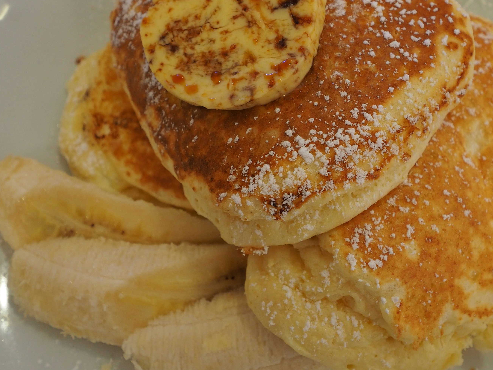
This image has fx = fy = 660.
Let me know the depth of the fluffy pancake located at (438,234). 19 cm from the camera.
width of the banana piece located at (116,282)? 3 cm or so.
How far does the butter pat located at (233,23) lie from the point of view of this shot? About 19 cm.
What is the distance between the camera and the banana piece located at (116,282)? Roughly 21 cm from the viewpoint.
